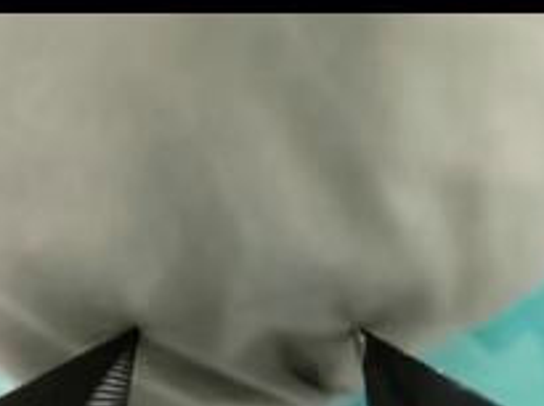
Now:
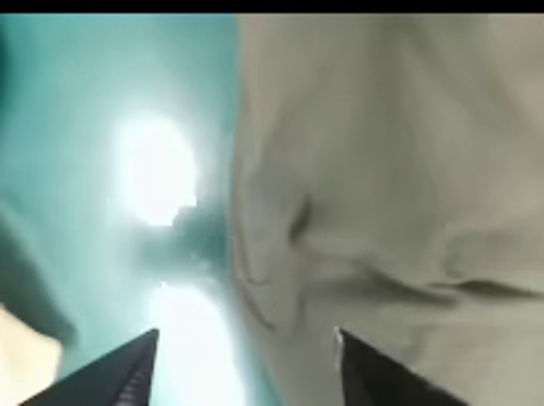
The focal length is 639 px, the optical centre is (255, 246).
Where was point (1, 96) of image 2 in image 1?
out of view
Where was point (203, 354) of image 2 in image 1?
out of view
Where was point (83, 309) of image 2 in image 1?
out of view
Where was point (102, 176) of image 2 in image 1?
out of view
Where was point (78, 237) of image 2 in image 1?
out of view
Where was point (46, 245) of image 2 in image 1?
out of view
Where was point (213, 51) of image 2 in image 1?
out of view
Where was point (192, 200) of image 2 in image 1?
out of view
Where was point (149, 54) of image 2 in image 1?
out of view
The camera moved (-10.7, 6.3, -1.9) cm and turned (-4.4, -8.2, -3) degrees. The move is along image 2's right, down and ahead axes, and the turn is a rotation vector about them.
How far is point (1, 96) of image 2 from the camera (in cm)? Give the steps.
Match in image 1: out of view, so can't triangulate
Depth ≈ 25.0 cm
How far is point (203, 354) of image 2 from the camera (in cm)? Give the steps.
Match in image 1: out of view, so can't triangulate
Depth ≈ 26.8 cm
